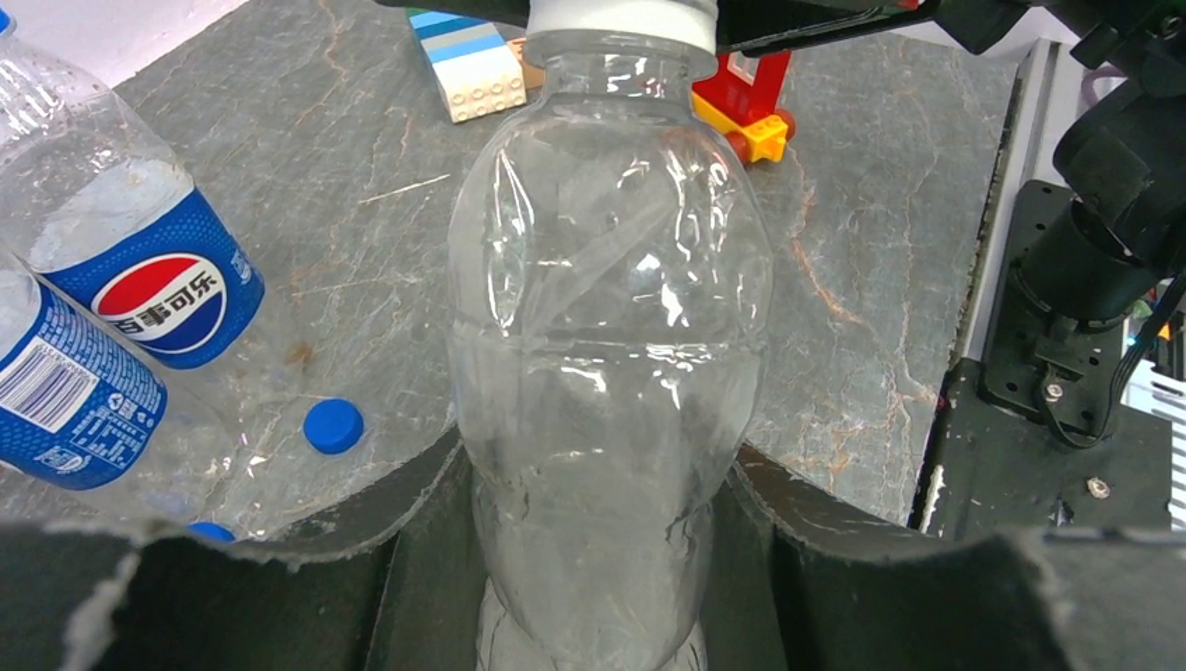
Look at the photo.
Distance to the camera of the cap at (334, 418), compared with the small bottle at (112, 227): farther.
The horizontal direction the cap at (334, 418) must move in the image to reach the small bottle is left.
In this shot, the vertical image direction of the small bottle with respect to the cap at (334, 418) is up.
